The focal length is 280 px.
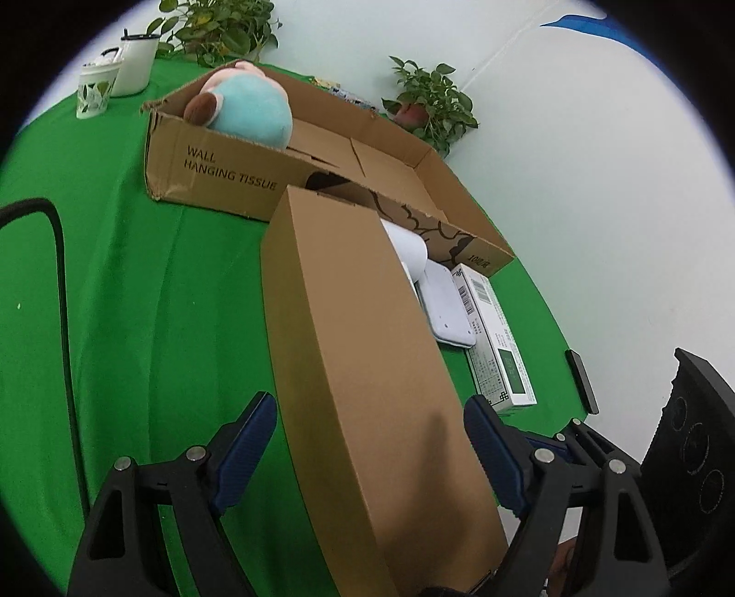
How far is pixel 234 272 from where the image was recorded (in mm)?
183

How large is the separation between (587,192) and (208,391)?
928 millimetres

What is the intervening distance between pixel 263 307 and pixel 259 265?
0.125 ft

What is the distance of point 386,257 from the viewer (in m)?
0.191

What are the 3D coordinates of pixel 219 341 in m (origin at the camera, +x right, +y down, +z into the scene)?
(-0.089, 0.014, 0.152)

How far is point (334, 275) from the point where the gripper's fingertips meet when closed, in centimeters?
6.5

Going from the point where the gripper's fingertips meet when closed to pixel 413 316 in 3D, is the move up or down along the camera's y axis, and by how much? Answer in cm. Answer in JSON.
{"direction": "up", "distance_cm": 3.6}

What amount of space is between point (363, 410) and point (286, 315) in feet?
0.231

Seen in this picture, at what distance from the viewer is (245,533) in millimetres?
100

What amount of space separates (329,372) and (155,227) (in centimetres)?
17.3

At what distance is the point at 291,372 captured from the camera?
143 millimetres

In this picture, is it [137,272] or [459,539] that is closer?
[459,539]

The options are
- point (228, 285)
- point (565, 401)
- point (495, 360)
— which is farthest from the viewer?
point (565, 401)

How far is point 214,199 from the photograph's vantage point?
0.614 feet

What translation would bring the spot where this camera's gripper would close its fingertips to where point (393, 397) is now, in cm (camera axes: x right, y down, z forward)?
(1.2, 0.3, -0.2)

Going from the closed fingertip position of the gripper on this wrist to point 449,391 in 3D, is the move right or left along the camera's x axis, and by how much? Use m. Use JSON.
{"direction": "right", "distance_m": 0.045}

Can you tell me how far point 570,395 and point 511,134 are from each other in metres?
0.879

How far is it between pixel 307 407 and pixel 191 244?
0.145 meters

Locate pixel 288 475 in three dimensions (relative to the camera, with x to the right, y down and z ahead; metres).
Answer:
(-0.044, 0.087, 0.133)

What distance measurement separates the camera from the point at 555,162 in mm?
640

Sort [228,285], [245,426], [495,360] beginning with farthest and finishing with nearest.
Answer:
[495,360]
[228,285]
[245,426]

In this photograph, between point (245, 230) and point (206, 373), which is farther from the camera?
point (245, 230)

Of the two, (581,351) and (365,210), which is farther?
(581,351)

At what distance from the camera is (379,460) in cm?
10.6

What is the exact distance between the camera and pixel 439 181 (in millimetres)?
500

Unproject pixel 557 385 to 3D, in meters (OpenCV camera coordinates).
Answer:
(0.344, 0.125, 0.418)

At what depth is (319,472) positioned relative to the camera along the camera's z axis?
117 mm
